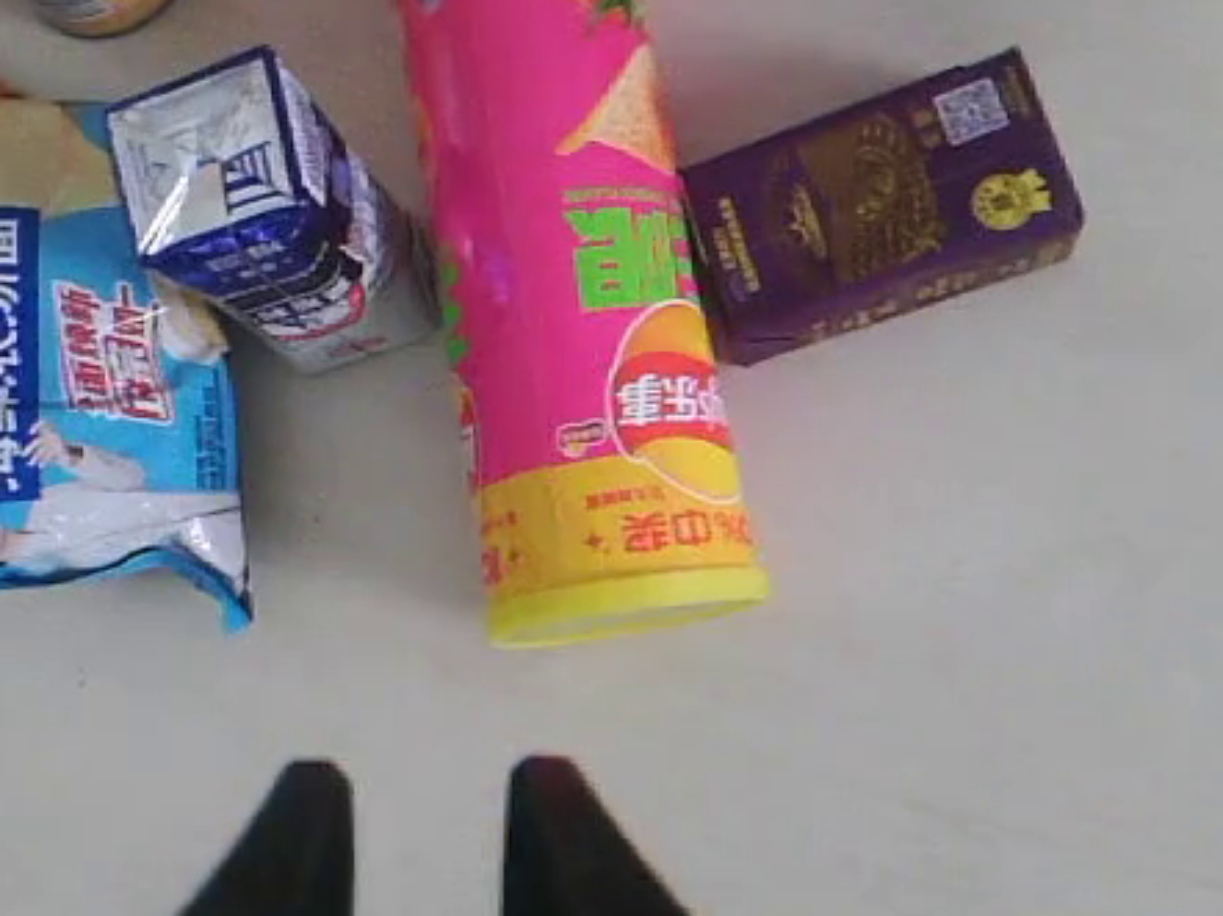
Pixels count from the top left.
The dark purple carton lies at roughly 13.2 inches from the camera.
Width-wise, the dark purple carton comes in at 2.1 inches.
